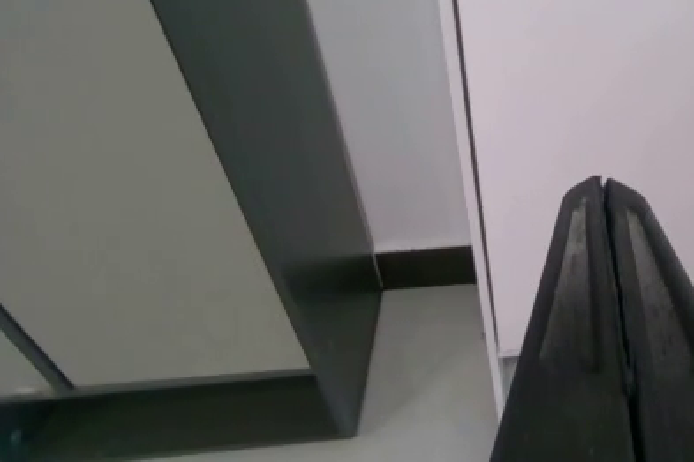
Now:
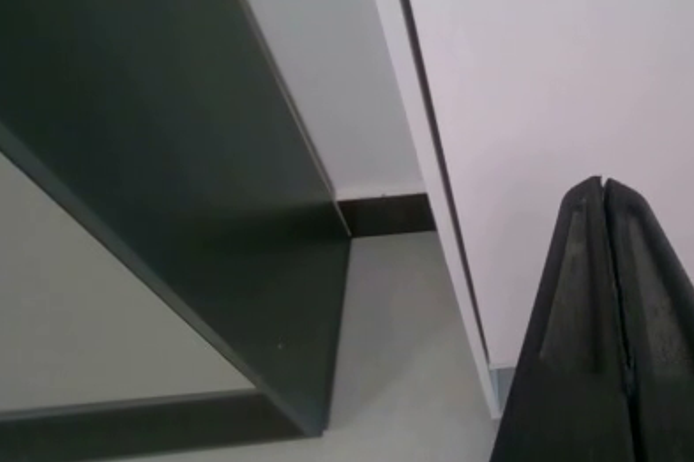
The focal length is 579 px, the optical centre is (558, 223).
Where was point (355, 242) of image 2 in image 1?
[386, 293]
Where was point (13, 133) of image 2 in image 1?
[212, 121]
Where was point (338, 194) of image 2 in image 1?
[376, 247]
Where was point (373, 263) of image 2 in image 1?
[400, 310]
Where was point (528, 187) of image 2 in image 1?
[530, 174]
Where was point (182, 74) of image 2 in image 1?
[290, 120]
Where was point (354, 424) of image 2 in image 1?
[380, 432]
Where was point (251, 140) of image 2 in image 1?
[323, 181]
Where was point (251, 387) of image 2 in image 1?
[309, 367]
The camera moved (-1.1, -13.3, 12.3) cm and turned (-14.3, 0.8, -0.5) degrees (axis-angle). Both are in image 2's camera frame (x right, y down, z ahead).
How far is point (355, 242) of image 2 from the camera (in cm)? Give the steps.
In image 1: (386, 293)
Lens distortion: small
Without the rotation = (386, 293) rotated by (14.3, -0.8, 0.5) degrees = (377, 146)
Shift in y = 146 - 242 = -96 px
Pixels from centre = 146 - 223 = -77 px
Depth = (focal length * move down - pixels from centre * move ahead) / shift = (579 * (-13.3) - (-77) * 12.3) / (-96) = (-7700.7 - (-947.1)) / (-96) = -6753.6 / (-96) = 70.4 cm
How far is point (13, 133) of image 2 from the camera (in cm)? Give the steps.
In image 1: (212, 121)
Lens distortion: too large to triangulate
Depth ≈ 25.1 cm
